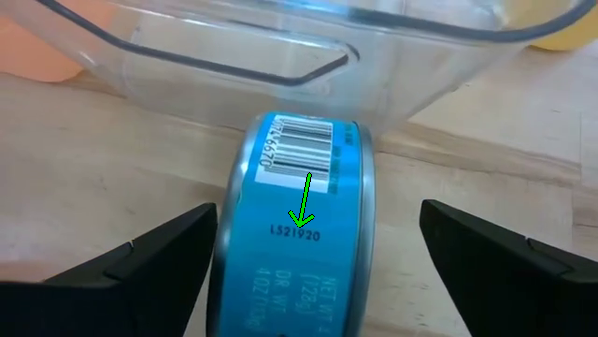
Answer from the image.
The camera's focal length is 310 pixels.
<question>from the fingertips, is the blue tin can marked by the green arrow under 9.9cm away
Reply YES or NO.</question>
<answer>YES</answer>
